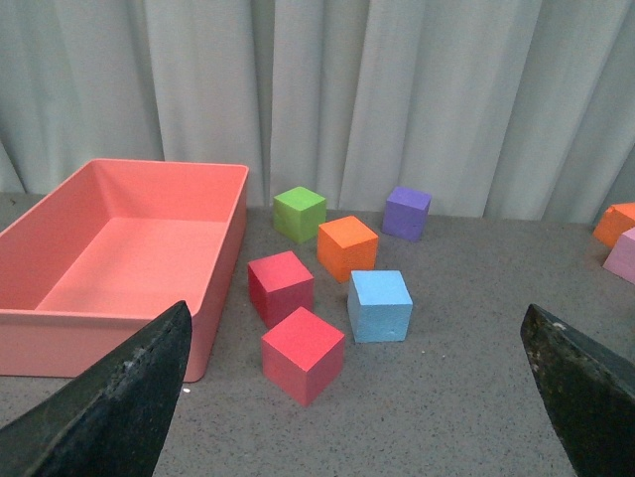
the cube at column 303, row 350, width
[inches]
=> It measures about 3.2 in.
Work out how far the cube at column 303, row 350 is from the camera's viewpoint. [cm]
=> Roughly 37.4 cm from the viewpoint.
